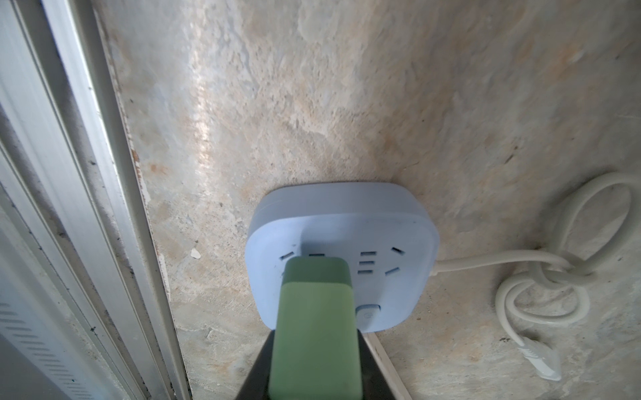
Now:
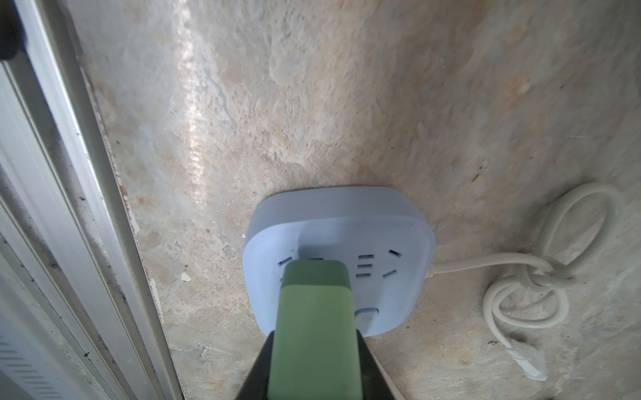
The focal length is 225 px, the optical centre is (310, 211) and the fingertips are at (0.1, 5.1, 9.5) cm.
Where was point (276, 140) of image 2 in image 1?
[299, 106]
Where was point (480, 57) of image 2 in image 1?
[532, 17]
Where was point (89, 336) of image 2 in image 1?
[96, 311]
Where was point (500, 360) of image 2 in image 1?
[510, 358]
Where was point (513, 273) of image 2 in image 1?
[527, 270]
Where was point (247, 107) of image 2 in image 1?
[271, 66]
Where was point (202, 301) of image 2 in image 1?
[211, 280]
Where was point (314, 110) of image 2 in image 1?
[343, 72]
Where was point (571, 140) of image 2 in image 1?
[619, 120]
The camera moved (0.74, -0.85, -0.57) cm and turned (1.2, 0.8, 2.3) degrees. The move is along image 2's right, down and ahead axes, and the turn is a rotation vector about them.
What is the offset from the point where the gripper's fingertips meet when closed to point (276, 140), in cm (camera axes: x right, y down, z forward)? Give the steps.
Match in image 1: (299, 106)
Lens distortion: small, but non-square pixels can throw off triangulation
Estimated depth ≈ 9.5 cm
Right of the camera ≈ -1.5 cm
Down from the camera ≈ -2.8 cm
From the fingertips = (right, down, depth) − fingertips = (-1.5, -2.8, 9.5) − (0.1, 5.1, 9.5) = (-1.6, -7.9, 0.0) cm
Between the fingers? no
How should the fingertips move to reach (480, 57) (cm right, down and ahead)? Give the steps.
Match in image 1: (532, 17)
Lens distortion: small
Without the rotation = (532, 17) rotated by (-1.2, -0.8, -2.3) degrees = (514, 19)
Disparity in y = 19 − 57 = -38 px
Pixels from centre = 19 − 211 = -192 px
Depth = (focal length × move down − pixels from centre × move ahead) ÷ disparity = (225 × (-0.85) − (-192) × (-0.57)) ÷ (-38) = (-191.25 − 109.44) ÷ (-38) = -300.69 ÷ (-38) = 7.9 cm
Right of the camera ≈ 6.0 cm
Down from the camera ≈ -5.1 cm
From the fingertips = (right, down, depth) − fingertips = (6.0, -5.1, 7.9) − (0.1, 5.1, 9.5) = (5.9, -10.2, -1.6) cm
Between the fingers? no
